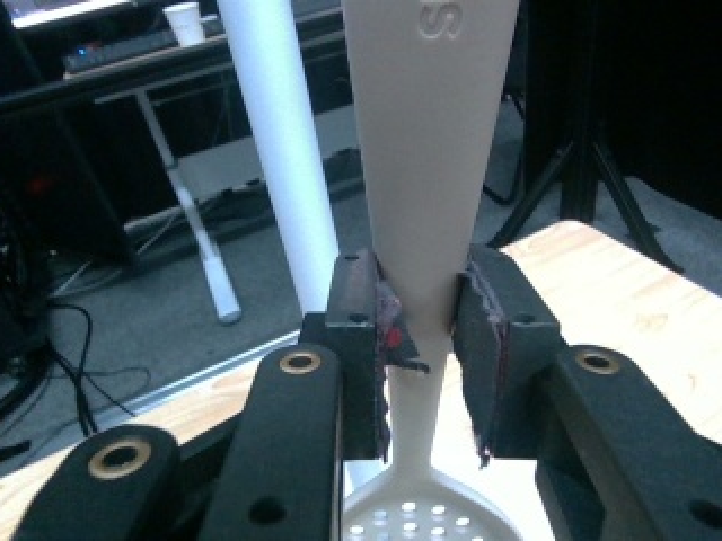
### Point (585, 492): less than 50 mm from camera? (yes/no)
No.

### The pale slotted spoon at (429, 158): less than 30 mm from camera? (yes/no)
No.

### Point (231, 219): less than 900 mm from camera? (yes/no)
No.

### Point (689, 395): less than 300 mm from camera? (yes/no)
No.

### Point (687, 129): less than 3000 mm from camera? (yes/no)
Yes.

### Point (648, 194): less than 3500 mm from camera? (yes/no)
Yes.

